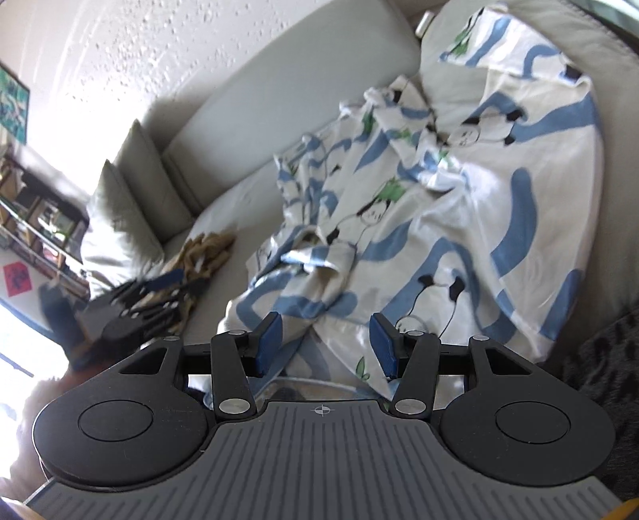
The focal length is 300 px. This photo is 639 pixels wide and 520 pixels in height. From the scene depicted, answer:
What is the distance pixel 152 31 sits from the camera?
608 millimetres

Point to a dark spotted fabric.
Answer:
(599, 360)

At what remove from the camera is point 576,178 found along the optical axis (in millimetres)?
157

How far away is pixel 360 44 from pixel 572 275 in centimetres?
61.6

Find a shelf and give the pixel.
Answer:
(28, 216)

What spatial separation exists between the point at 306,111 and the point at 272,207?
274mm

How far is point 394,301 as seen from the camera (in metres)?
0.258

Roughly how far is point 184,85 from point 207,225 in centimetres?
49.0

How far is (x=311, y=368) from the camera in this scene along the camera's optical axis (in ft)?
0.900

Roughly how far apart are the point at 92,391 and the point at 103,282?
1522 mm

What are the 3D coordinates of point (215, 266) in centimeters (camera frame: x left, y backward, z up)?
(23.1, -58.5, -2.0)

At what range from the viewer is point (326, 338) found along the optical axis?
271 millimetres

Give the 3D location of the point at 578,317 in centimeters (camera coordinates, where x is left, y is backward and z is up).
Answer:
(-17.3, -15.1, -4.3)

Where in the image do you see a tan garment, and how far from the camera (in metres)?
[204,250], 0.567 metres

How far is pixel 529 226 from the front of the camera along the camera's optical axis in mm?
186

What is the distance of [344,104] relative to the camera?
569mm

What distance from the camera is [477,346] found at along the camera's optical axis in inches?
3.20

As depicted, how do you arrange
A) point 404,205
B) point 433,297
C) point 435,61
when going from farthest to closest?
point 435,61
point 404,205
point 433,297

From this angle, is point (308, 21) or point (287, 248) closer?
point (287, 248)

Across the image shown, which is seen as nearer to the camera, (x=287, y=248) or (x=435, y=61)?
(x=287, y=248)
